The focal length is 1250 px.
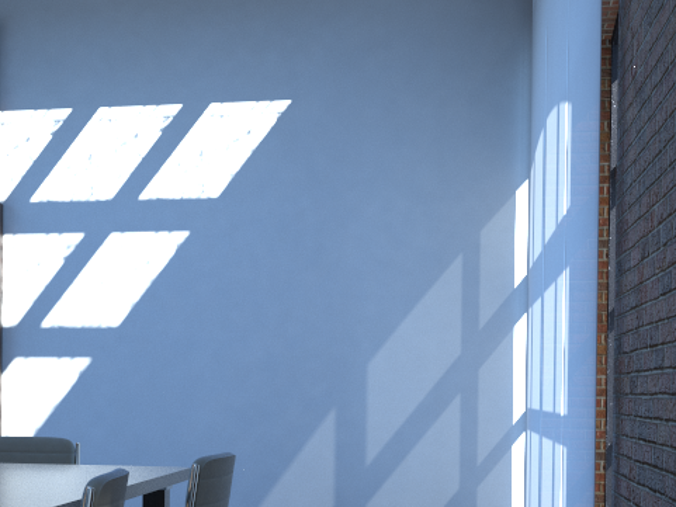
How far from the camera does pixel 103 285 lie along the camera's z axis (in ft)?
27.5

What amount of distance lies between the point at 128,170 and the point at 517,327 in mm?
2784

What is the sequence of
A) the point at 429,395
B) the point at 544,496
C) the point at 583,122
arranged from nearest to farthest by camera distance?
the point at 583,122 → the point at 544,496 → the point at 429,395

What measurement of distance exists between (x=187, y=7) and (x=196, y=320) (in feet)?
6.89

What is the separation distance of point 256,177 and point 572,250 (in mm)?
3565

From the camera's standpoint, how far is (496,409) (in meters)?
8.08

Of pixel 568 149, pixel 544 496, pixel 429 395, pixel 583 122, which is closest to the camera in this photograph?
pixel 583 122

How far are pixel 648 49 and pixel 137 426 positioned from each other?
5.26m

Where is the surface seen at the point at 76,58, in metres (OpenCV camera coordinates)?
(-1.79, -1.33, 8.59)

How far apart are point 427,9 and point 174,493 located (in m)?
3.57

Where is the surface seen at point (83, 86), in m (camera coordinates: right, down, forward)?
(-1.74, -1.14, 8.56)

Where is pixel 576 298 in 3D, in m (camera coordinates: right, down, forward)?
(0.91, 0.18, 4.96)

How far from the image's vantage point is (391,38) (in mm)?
8405

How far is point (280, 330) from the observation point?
8.26 metres

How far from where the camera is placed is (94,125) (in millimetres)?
8524

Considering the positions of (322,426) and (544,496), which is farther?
(322,426)

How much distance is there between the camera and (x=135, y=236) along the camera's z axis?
841 centimetres

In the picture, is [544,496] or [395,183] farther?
[395,183]

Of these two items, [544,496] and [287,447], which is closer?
[544,496]

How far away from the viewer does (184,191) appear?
8.42 meters

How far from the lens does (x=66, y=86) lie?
8571 millimetres

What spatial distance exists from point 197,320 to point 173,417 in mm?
672

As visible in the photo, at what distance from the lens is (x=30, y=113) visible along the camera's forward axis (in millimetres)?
8580
